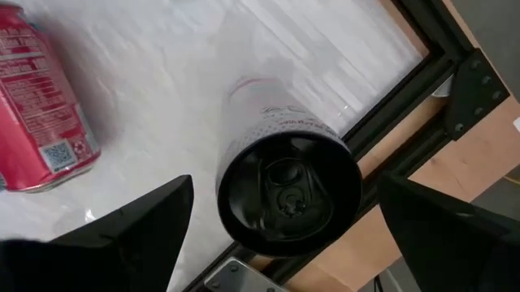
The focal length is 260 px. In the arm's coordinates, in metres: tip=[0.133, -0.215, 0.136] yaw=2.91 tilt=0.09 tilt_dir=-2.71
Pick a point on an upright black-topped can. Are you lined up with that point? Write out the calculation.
Upright black-topped can: pixel (289, 191)
Where the gripper would land: (285, 190)
Offset right in the picture ≈ 0.000 m
Offset up in the picture ≈ 0.005 m
Picture right, in the arm's axes = (cos(yaw), sin(yaw)) = (cos(2.91), sin(2.91)) = (-0.973, 0.230)
Picture up, in the arm's axes = (-sin(yaw), cos(yaw)) = (-0.230, -0.973)
Move = offset right × picture right + offset up × picture up = 0.000 × (-0.973, 0.230) + 0.005 × (-0.230, -0.973) = (-0.001, -0.005) m
Target = tip + move = (0.133, -0.215) + (-0.001, -0.005) = (0.132, -0.220) m
Length of the move = √((-0.001)² + (-0.005)²) = 0.005 m
Lined up (within 0.02 m)? 0.005 < 0.02, so yes
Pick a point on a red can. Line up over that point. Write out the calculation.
Red can: pixel (36, 105)
Where the gripper would land: (285, 190)
Offset right in the picture ≈ -0.154 m
Offset up in the picture ≈ 0.023 m
Picture right, in the arm's axes = (cos(yaw), sin(yaw)) = (cos(2.91), sin(2.91)) = (-0.973, 0.230)
Picture up, in the arm's axes = (-sin(yaw), cos(yaw)) = (-0.230, -0.973)
Move = offset right × picture right + offset up × picture up = -0.154 × (-0.973, 0.230) + 0.023 × (-0.230, -0.973) = (0.145, -0.058) m
Target = tip + move = (0.133, -0.215) + (0.145, -0.058) = (0.278, -0.273) m
Length of the move = √(0.145² + (-0.058)²) = 0.156 m
Lined up to begin with (within 0.02 m)? 0.156 ≥ 0.02, so no
